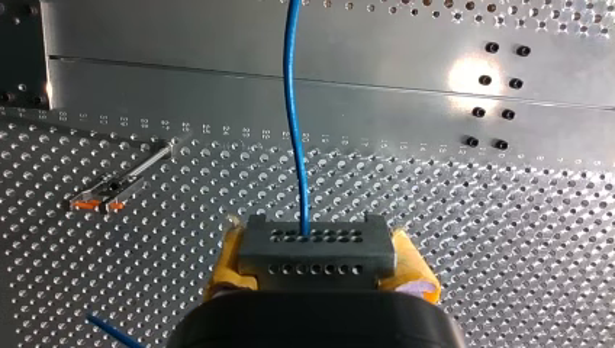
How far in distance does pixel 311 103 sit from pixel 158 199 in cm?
18.8

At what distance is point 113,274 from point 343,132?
11.67 inches

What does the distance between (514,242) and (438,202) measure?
0.10 metres

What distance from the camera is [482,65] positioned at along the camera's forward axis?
41.9cm

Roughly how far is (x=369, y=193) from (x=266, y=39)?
0.608 ft

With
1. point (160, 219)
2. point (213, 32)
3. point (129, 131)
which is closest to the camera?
point (213, 32)

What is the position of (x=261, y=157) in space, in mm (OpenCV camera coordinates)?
(-49, -30, 446)

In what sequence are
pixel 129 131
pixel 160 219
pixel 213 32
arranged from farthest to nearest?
1. pixel 160 219
2. pixel 129 131
3. pixel 213 32

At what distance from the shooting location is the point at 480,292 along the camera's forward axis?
1.629 feet

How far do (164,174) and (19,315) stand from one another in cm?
25.2

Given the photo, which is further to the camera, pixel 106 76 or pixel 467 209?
pixel 467 209

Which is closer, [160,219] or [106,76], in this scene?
[106,76]

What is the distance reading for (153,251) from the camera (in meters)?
0.48

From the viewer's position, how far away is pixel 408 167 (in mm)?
450

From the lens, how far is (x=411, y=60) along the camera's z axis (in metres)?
0.42

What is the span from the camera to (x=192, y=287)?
492 mm

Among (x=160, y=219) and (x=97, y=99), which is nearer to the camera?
(x=97, y=99)

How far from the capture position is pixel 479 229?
1.550 ft

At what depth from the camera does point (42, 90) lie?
16.50 inches

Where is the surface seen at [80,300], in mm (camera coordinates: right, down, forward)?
(-258, 129, 495)

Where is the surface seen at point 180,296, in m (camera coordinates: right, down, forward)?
(-0.146, 0.125, 0.495)

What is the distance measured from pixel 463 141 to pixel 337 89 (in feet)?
0.46

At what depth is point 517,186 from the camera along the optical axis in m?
0.46
